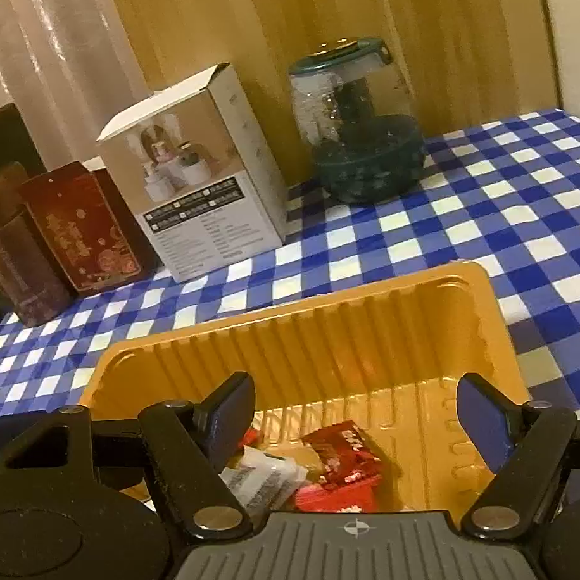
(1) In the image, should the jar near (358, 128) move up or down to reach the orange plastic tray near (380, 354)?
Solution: down
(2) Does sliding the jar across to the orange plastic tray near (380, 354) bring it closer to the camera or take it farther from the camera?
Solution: closer
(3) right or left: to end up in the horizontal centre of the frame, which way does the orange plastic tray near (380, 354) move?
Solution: left
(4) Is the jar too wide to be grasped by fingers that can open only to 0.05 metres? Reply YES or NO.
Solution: YES
